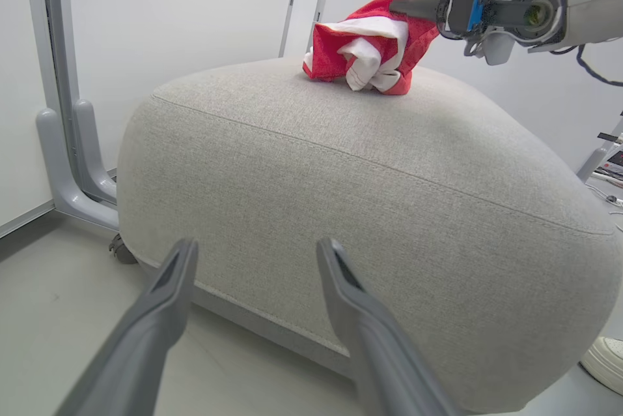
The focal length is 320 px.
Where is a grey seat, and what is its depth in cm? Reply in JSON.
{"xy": [372, 216], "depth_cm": 29.0}
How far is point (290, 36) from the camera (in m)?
1.378
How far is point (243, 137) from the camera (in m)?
0.323
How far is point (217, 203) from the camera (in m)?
0.345
